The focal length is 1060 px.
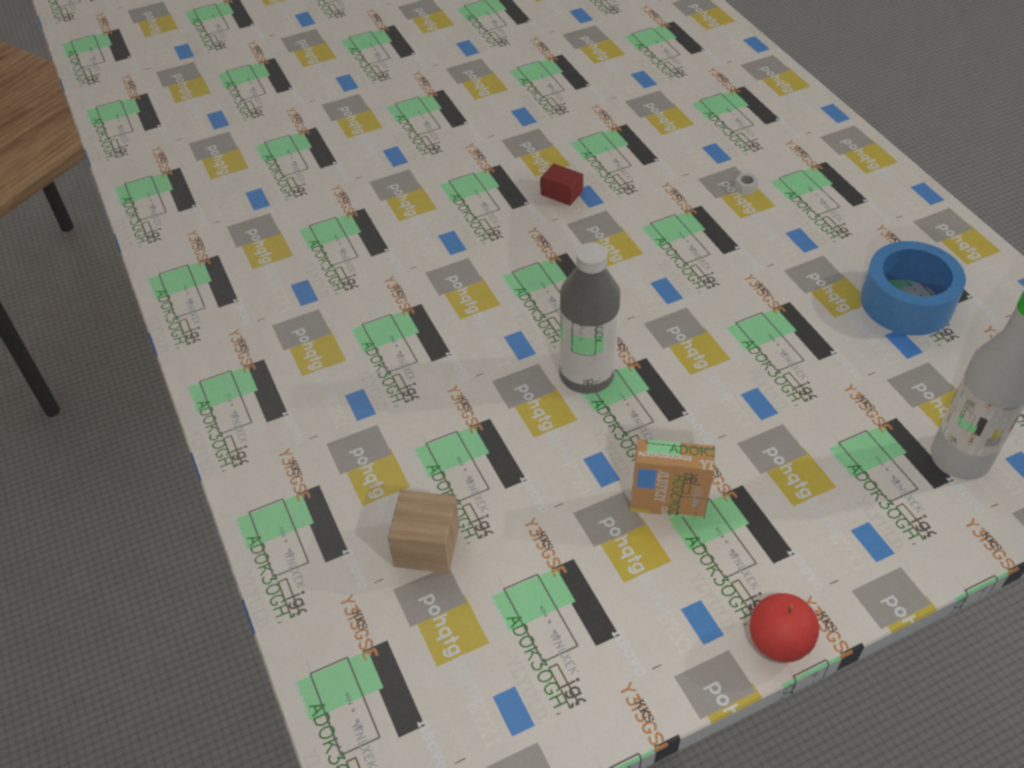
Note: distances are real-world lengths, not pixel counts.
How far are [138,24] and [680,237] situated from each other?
3.081 ft

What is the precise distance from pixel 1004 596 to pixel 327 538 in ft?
3.963

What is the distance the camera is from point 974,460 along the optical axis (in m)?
1.038

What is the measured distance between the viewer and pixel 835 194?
1.348 metres

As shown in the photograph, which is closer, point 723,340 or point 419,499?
point 419,499

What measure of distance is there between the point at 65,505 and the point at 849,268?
1389 mm

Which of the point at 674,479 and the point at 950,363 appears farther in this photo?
the point at 950,363

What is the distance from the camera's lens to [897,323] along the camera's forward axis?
1183 millimetres

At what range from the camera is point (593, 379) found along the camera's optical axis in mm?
1129

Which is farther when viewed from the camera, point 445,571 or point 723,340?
point 723,340

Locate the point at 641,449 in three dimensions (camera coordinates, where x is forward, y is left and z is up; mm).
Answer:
(993, -121, -61)

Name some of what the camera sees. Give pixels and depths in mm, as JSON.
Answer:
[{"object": "bottle", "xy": [588, 323], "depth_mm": 1062}, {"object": "nut", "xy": [746, 183], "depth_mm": 1364}]

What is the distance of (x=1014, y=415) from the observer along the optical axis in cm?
98.7

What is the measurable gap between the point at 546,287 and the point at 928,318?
16.86 inches

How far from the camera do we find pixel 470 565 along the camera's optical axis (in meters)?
1.013

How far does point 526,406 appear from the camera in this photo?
1.137 meters

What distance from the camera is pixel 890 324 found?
118.9cm

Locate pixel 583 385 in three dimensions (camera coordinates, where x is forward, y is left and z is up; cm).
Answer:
(113.7, -7.7, -0.2)
